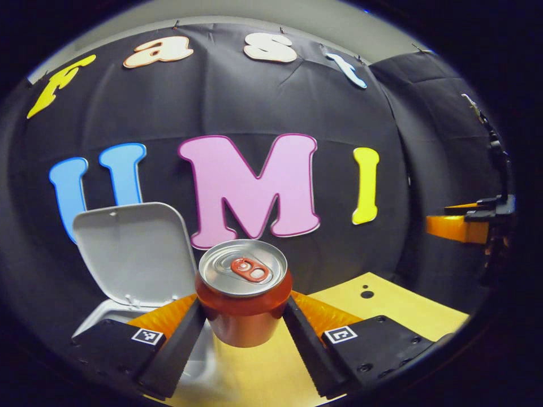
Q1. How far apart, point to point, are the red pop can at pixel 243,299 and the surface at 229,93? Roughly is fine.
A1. About 0.49 metres.

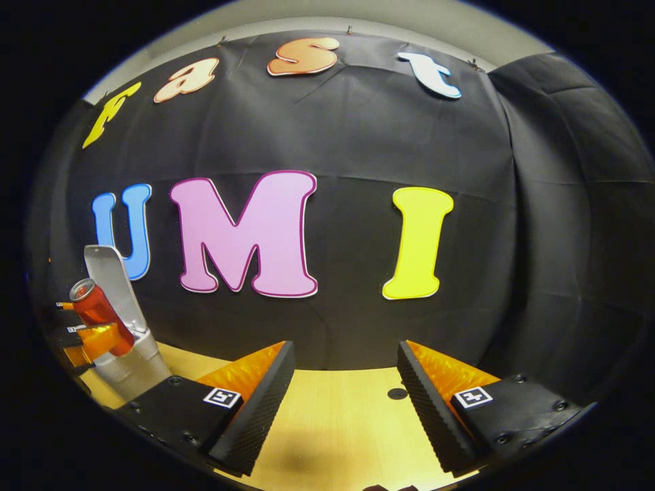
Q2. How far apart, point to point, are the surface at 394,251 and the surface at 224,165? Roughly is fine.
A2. About 0.45 metres.

